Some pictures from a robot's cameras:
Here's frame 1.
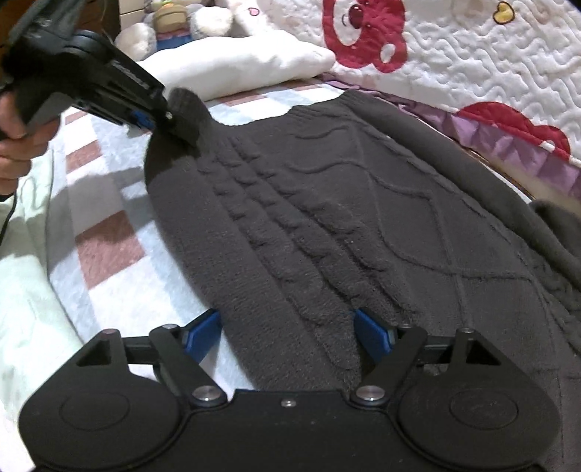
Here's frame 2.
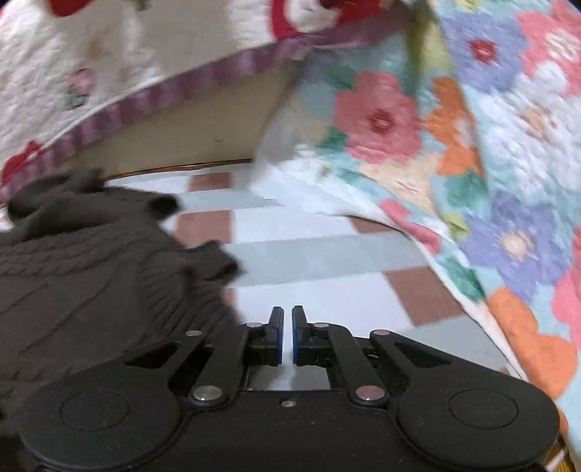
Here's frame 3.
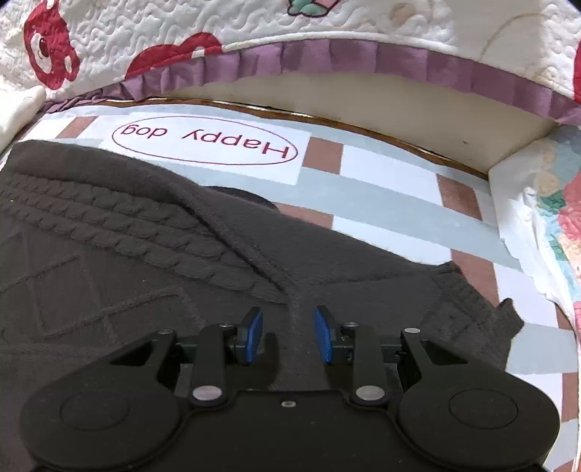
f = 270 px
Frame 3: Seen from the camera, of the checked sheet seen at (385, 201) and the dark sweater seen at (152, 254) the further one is the checked sheet.
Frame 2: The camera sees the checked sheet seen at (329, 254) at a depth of 28 centimetres.
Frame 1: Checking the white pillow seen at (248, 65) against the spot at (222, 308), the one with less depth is the spot at (222, 308).
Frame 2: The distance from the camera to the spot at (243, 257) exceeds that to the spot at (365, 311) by 5 centimetres.
